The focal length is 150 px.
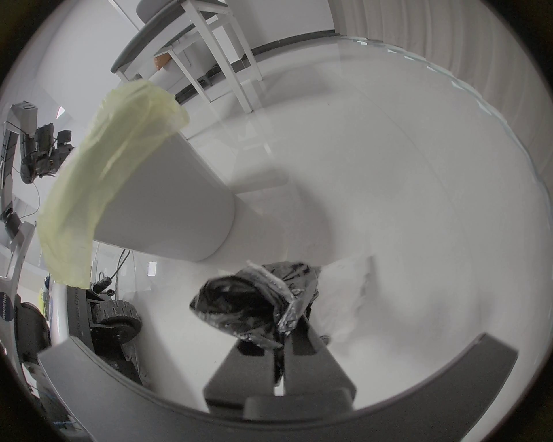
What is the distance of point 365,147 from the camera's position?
24.4 cm

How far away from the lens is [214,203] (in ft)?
0.76

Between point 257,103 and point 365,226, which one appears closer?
point 365,226

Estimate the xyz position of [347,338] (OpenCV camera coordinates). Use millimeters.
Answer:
(94, 152, 151)

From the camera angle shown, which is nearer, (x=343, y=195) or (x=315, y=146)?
(x=343, y=195)

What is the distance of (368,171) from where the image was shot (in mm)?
226

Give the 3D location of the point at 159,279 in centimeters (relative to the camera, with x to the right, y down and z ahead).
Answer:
(-28.7, 14.3, 29.7)

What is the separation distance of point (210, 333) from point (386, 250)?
0.31 metres

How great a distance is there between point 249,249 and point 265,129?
32.0 cm

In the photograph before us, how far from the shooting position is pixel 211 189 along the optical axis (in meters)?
0.22

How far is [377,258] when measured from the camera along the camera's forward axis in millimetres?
176

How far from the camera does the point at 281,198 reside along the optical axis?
0.26 meters

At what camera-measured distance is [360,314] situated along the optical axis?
158 millimetres

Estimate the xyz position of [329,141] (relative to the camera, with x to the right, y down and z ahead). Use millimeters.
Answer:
(112, -169, 278)

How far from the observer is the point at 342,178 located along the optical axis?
238 millimetres

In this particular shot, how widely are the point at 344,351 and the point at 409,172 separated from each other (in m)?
0.30

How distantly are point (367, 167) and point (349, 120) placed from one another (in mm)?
152

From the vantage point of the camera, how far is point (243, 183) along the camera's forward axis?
310mm

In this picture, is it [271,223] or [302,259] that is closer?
[302,259]

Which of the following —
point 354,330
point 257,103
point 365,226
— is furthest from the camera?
point 257,103

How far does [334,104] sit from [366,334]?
1.645 ft

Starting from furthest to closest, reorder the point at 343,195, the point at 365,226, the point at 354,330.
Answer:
1. the point at 343,195
2. the point at 365,226
3. the point at 354,330

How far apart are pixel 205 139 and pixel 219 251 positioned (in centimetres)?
44.3
